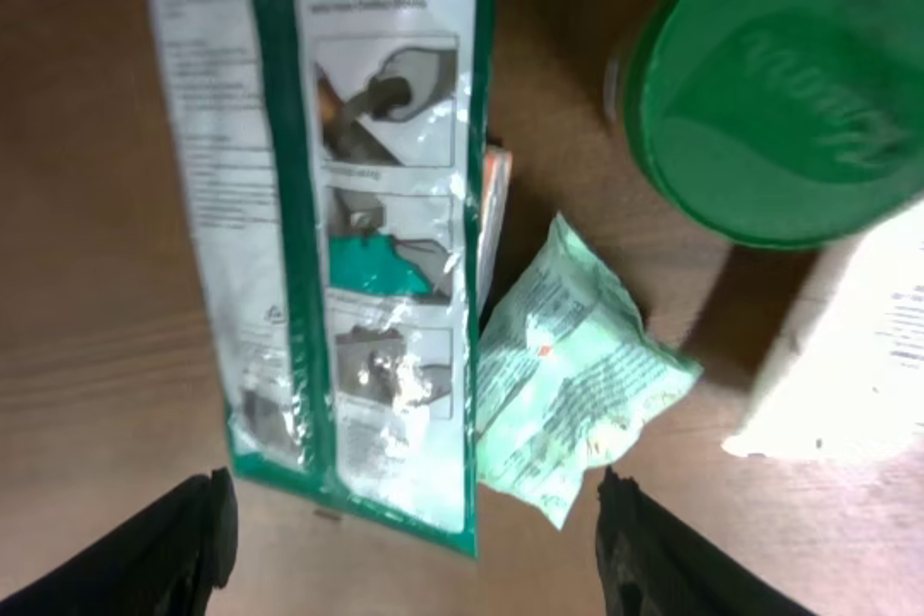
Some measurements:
Tell me whether the green-lidded jar is above or below the gripper axis in the wrist view, and how far.
=> 6.4 cm up
The packet @ column 579, row 377: nearer than 10 cm to the end effector's fingertips? True or false?
=> false
From the wrist camera, does the green-lidded jar show up left or right of the gripper?
=> right
